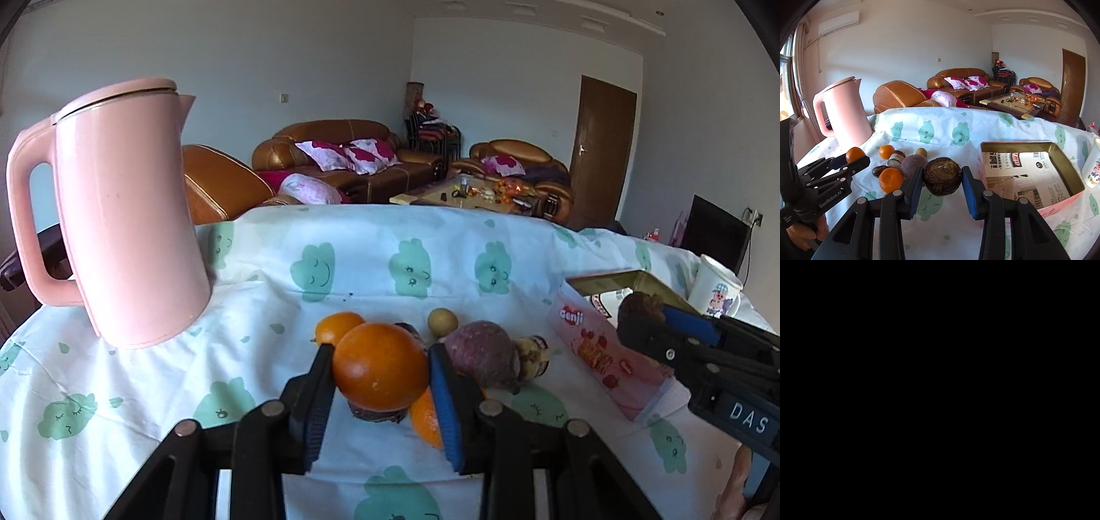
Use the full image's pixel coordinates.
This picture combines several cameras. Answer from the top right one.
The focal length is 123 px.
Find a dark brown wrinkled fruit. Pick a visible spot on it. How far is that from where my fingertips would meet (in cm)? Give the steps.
Where the fingertips would meet: at (942, 171), depth ≈ 12.9 cm
Dark brown wrinkled fruit: at (942, 176), depth ≈ 10.7 cm
Ahead = object depth - fingertip depth = 10.7 - 12.9 = -2.2 cm
Right of the fingertips ≈ 0.0 cm
Down from the fingertips ≈ -0.2 cm
Straight-line distance = √(ahead² + right² + down²) = √((-2.2)² + 0.0² + (-0.2)²) = 2.2 cm
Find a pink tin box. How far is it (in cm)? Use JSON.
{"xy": [1030, 174], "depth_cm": 19.4}
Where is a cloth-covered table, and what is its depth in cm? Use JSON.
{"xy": [940, 128], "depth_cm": 31.7}
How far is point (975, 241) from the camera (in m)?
0.12
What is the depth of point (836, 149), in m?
0.32
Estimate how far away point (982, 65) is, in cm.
334.0
